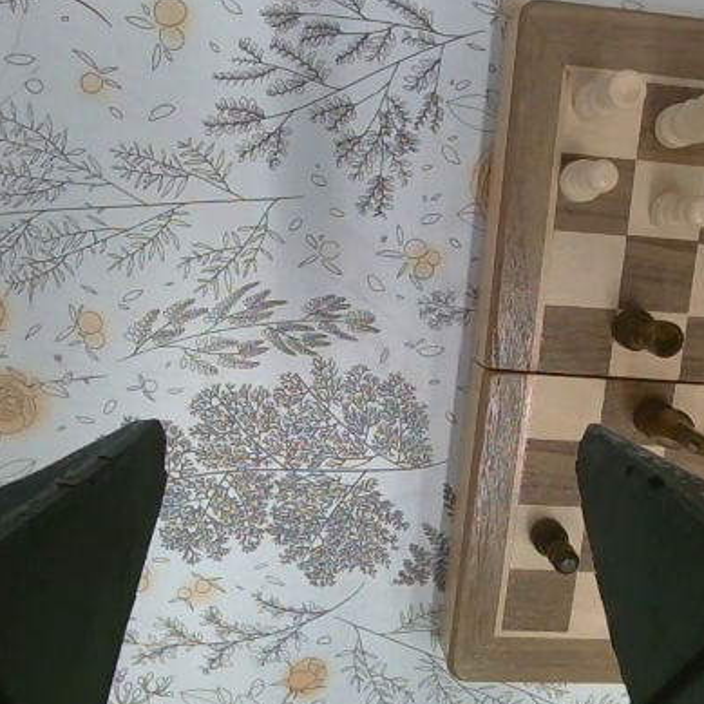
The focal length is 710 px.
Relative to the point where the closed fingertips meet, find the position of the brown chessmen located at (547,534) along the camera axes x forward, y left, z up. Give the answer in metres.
(0.148, -0.074, -0.060)
